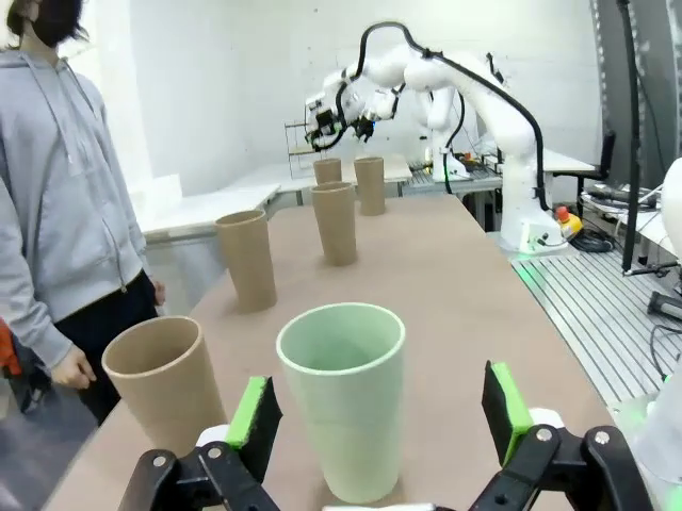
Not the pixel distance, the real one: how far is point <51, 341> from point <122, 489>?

Approx. 45.9cm

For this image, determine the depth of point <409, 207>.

Approx. 115.6cm

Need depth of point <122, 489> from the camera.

Approx. 30.6cm

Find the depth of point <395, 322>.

Approx. 27.2cm

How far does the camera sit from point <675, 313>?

Approx. 61.7cm

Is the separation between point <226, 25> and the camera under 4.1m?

Yes

